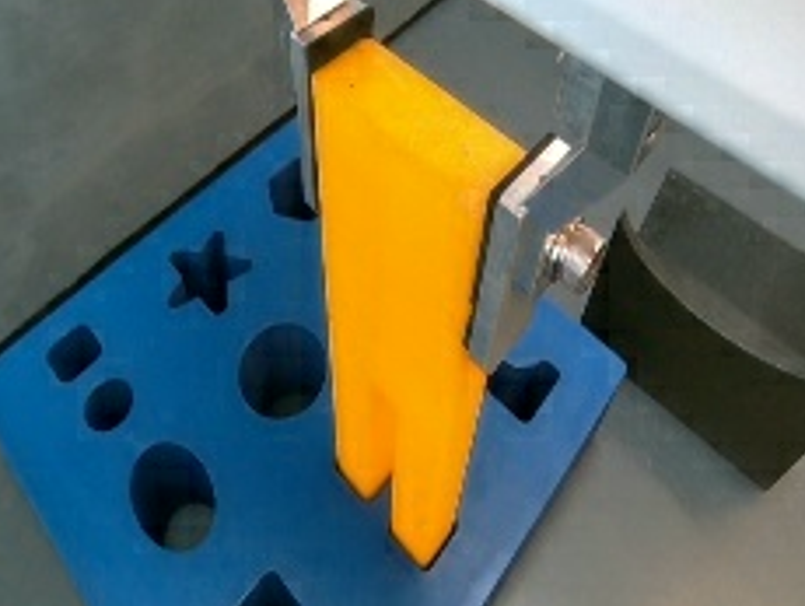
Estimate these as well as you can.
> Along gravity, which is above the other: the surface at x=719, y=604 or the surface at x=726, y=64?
The surface at x=726, y=64
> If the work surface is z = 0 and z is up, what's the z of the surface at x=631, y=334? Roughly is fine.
0.02 m
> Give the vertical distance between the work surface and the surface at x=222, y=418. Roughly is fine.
0.05 m
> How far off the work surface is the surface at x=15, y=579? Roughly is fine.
0.00 m
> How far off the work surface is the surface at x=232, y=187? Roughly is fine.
0.05 m
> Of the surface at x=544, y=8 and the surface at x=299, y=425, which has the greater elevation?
The surface at x=544, y=8
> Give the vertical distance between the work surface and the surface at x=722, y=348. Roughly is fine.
0.05 m
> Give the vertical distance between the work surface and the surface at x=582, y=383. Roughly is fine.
0.05 m
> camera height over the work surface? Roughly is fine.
0.27 m
